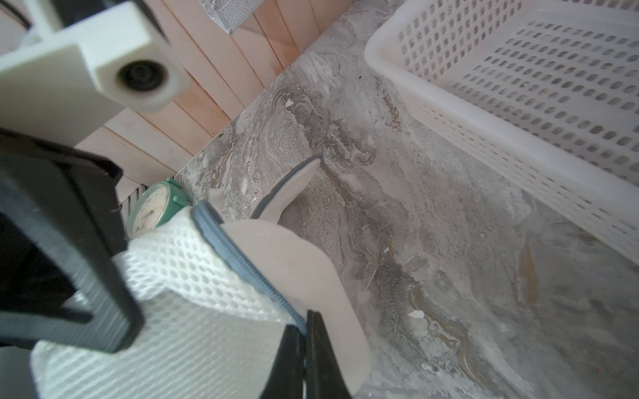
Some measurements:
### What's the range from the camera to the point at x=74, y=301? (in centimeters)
8.4

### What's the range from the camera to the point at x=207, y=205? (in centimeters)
9.5

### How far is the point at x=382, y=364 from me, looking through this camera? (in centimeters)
20.6

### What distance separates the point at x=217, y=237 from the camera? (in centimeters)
8.8

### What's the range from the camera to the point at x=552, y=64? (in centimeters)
24.6

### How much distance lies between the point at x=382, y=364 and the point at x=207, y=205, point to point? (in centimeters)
21.2

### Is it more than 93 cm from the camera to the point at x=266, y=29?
No

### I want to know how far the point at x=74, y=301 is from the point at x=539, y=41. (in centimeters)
45.3

